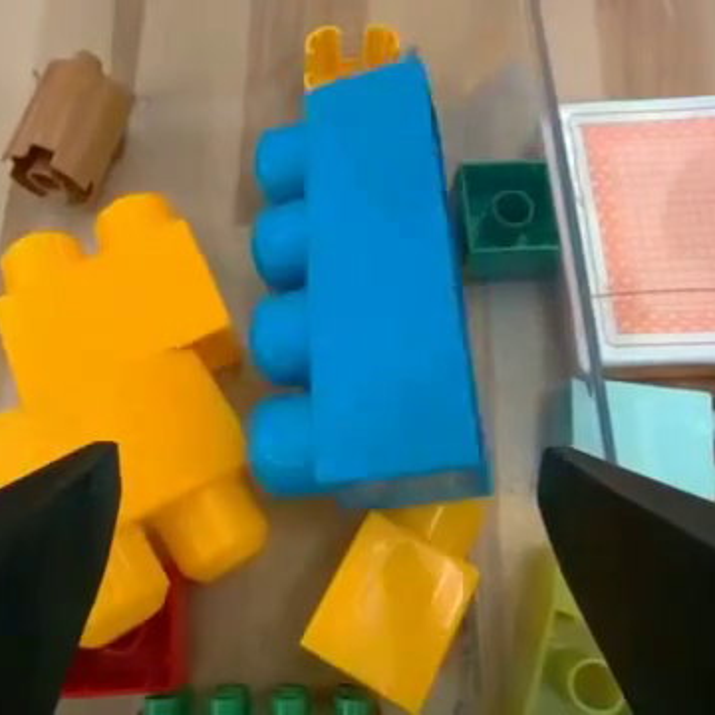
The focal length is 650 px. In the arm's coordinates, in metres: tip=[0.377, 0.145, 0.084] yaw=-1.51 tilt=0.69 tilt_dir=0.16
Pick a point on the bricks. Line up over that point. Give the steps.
Bricks: at (372, 298)
Where the gripper would land: (331, 505)
Gap right in the image ≈ 0.011 m
Gap up in the image ≈ 0.050 m
Image right, in the arm's axes = (cos(yaw), sin(yaw)) = (cos(-1.51), sin(-1.51)) = (0.061, -0.998)
Image up, in the arm's axes = (-sin(yaw), cos(yaw)) = (0.998, 0.061)
Move = gap right * image right + gap up * image up = 0.011 * (0.061, -0.998) + 0.050 * (0.998, 0.061) = (0.051, -0.008) m
New position = tip + move = (0.377, 0.145) + (0.051, -0.008) = (0.428, 0.137) m
Distance to move = sqrt(0.051^2 + (-0.008)^2) = 0.052 m
Already lined up (within 0.02 m)? 0.052 >= 0.02, so no
